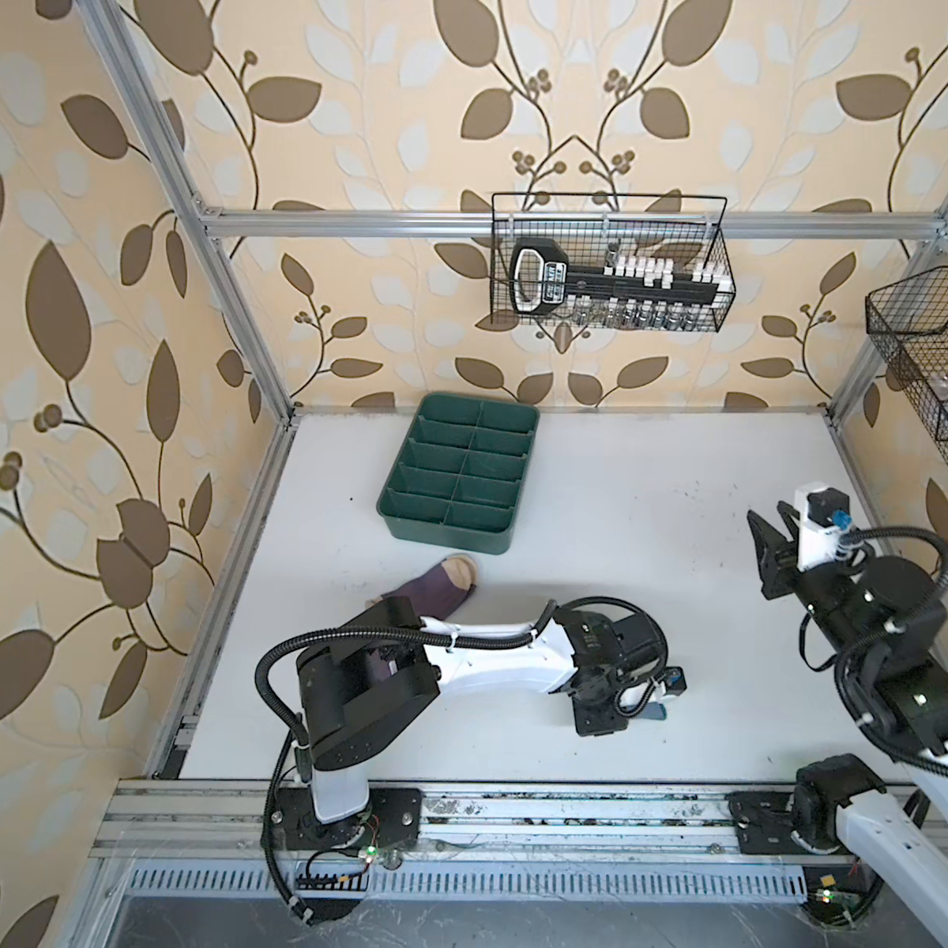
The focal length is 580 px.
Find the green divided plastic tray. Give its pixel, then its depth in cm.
(457, 474), 103.8 cm
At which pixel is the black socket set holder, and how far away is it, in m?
(625, 290), 0.847 m
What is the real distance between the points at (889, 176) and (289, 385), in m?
1.145
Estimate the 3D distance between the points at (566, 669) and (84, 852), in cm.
67.7
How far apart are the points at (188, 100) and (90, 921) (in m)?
1.065
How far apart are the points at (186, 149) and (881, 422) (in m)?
1.295
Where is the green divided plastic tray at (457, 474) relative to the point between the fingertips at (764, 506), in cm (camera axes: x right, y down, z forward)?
-41.1, -3.7, 33.0
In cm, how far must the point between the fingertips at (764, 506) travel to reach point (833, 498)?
13.1
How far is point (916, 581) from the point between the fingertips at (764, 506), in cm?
20.6
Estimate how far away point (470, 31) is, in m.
0.755
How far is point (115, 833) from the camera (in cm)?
74.7
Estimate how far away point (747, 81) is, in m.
0.796
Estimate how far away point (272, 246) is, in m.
0.987
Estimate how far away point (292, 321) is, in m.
1.092
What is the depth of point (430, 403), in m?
1.153
